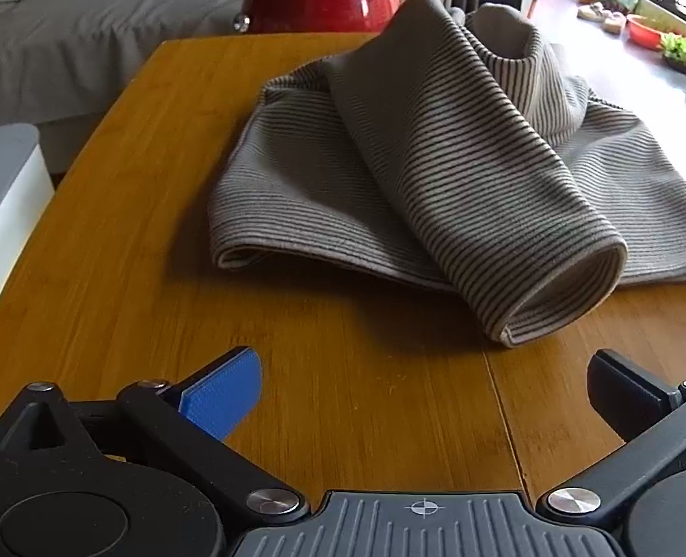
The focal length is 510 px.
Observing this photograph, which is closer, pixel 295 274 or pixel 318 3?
pixel 295 274

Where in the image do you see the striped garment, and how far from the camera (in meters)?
[420,162], 0.258 meters

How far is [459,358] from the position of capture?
0.229m

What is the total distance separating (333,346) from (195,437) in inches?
6.04

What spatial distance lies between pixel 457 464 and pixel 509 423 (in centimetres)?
3.1

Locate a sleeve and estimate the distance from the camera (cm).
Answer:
[474, 202], 24.3 cm

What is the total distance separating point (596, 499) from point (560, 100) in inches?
12.21

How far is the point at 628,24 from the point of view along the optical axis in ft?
7.460

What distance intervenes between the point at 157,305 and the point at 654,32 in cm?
282.7

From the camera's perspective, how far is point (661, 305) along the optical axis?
0.246 m

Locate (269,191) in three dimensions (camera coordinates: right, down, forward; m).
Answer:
(-0.041, -0.048, 0.279)

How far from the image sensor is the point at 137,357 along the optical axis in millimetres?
230

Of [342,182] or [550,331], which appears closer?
[550,331]

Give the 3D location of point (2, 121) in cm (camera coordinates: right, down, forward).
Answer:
(-86.4, -35.2, 102.3)

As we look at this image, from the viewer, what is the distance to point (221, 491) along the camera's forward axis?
69 mm

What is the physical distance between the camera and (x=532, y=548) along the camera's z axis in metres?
0.053

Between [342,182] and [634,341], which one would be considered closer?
[634,341]

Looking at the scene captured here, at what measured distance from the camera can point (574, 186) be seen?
0.224 m

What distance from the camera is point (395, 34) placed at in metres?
0.314
